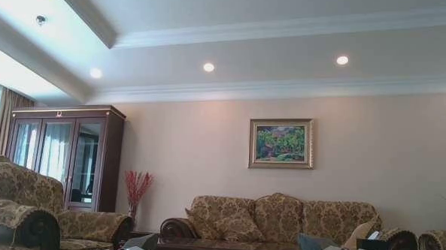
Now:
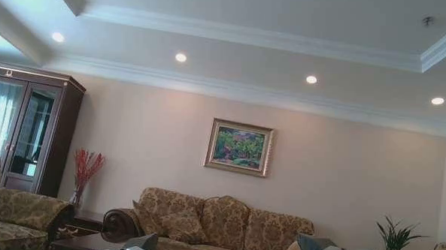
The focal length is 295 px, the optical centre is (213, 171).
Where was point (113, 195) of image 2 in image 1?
[167, 208]
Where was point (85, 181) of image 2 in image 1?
[137, 200]
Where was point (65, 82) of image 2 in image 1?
[107, 112]
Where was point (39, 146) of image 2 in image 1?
[92, 173]
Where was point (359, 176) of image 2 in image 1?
[415, 150]
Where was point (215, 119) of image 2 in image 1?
[251, 120]
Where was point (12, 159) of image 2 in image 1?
[71, 190]
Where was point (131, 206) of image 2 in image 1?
[185, 216]
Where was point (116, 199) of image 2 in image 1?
[169, 211]
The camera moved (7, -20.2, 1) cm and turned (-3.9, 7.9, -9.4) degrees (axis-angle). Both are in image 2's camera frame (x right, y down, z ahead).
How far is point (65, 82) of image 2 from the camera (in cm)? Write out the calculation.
In image 1: (107, 112)
Lens distortion: small
Corrected for the turn = (107, 112) rotated by (3.9, -7.9, 9.4) degrees = (70, 65)
Disparity in y = 65 − 82 = -17 px
Pixels from centre = 65 − 171 = -106 px
Depth = (focal length × move down − pixels from centre × move ahead) / disparity = (295 × (-20.2) − (-106) × 1) / (-17) = (-5959 − (-106)) / (-17) = -5853 / (-17) = 344.3 cm
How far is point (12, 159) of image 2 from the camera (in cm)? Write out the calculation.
In image 1: (71, 190)
Lens distortion: small
Corrected for the turn = (71, 190) rotated by (3.9, -7.9, 9.4) degrees = (17, 142)
Disparity in y = 142 − 159 = -17 px
Pixels from centre = 142 − 171 = -29 px
Depth = (focal length × move down − pixels from centre × move ahead) / disparity = (295 × (-20.2) − (-29) × 1) / (-17) = (-5959 − (-29)) / (-17) = -5930 / (-17) = 348.8 cm
